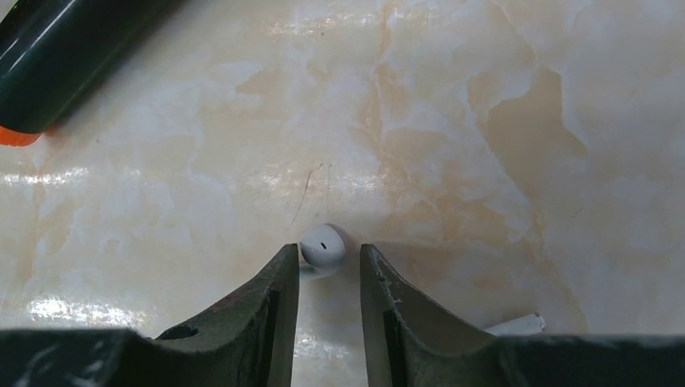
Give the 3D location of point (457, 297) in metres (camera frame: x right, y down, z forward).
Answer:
(0.041, 0.037, 0.145)

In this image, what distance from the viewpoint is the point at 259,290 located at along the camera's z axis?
9.9 centimetres

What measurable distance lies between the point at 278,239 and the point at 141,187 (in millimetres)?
66

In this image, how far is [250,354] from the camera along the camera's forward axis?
0.214 ft

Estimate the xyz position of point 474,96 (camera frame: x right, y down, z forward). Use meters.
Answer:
(0.046, -0.034, 0.142)

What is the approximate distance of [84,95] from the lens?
0.586 feet

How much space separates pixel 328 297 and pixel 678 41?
144 mm

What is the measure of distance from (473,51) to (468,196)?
0.166 ft

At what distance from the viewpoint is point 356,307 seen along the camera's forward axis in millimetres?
153

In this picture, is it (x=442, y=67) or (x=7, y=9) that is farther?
(x=7, y=9)

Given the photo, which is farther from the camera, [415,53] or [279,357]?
[415,53]

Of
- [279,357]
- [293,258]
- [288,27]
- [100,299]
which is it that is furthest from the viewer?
[100,299]

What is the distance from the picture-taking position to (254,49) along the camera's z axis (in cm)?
16.0

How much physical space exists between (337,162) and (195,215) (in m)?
0.064

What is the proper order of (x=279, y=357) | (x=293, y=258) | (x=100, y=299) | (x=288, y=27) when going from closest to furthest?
(x=279, y=357)
(x=293, y=258)
(x=288, y=27)
(x=100, y=299)

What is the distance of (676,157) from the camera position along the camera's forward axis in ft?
0.422

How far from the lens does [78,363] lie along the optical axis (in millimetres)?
32

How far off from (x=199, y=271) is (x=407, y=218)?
0.088m

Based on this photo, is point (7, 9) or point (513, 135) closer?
point (513, 135)

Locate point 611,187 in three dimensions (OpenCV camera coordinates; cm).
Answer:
(8.8, -0.2, 13.3)

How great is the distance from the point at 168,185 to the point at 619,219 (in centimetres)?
16.8

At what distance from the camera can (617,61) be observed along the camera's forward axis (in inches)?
5.19

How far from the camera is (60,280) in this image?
0.185m
